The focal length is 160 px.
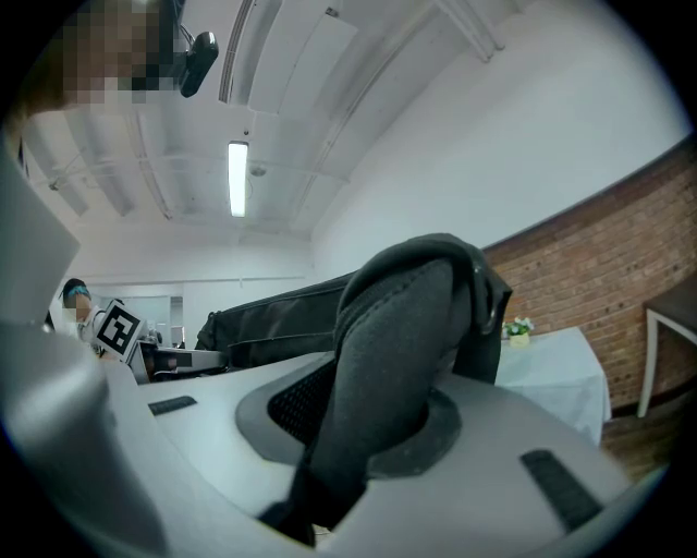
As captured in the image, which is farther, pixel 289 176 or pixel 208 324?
pixel 289 176

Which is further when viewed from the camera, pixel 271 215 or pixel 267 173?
pixel 271 215

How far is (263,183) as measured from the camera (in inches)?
78.61

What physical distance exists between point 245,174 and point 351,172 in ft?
4.375

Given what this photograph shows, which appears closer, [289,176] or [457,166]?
[457,166]

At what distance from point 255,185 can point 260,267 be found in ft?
4.645

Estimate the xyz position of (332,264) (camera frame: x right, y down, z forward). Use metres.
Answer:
(-0.281, -0.220, 2.622)

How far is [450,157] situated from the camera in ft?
3.186

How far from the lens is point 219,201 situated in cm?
214.8

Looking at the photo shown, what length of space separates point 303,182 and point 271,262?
1555mm

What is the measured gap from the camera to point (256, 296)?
264.4cm

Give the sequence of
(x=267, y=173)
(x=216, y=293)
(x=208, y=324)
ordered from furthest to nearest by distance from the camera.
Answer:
(x=216, y=293) → (x=267, y=173) → (x=208, y=324)

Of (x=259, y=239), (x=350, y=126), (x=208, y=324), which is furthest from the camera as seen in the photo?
(x=259, y=239)

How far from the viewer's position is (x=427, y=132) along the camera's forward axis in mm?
1075

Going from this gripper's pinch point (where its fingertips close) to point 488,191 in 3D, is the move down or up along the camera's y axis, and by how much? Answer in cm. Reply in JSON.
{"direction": "up", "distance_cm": 61.3}

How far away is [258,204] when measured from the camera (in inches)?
92.60

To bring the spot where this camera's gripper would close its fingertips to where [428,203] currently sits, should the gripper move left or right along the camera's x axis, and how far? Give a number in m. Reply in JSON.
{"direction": "right", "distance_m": 0.643}

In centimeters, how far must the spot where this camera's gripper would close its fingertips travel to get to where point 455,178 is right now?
140.4

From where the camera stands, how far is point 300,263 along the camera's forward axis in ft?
10.462

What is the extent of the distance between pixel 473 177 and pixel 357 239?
1.399 meters

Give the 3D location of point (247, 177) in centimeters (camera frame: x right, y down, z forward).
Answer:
(-137.8, -135.9, 180.1)

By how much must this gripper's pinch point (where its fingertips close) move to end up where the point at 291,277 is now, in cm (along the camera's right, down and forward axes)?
(-111.6, -6.5, 293.0)

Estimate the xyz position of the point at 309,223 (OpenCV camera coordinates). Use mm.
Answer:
(-786, -1054, 3071)

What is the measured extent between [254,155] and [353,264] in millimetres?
1915

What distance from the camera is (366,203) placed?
1.842 meters

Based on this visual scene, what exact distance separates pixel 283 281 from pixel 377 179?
2.321m

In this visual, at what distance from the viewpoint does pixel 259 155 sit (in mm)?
1627
